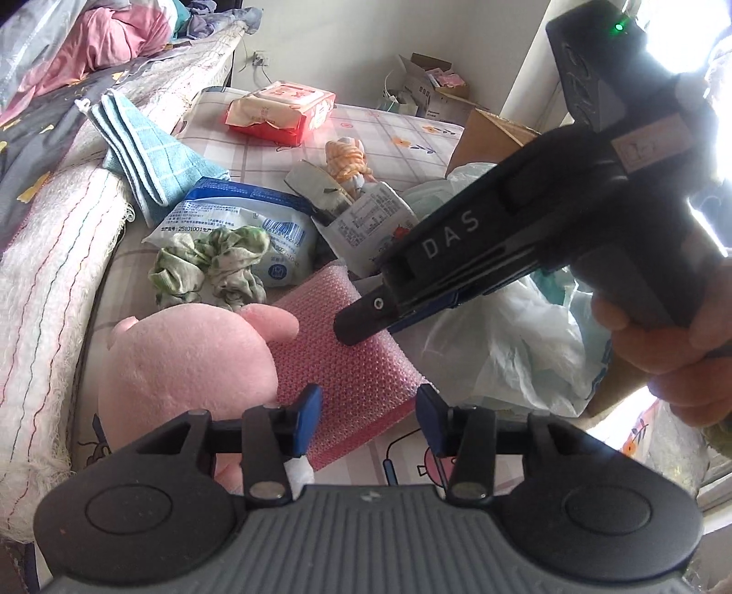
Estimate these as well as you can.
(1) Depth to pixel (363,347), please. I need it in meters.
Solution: about 0.15 meters
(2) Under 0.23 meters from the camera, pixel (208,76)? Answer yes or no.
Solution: no
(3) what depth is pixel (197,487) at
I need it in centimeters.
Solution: about 6 centimeters
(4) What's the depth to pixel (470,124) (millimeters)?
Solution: about 386 millimeters
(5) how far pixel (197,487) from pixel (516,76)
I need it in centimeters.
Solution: about 187 centimeters
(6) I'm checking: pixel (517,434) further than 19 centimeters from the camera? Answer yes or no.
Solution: no
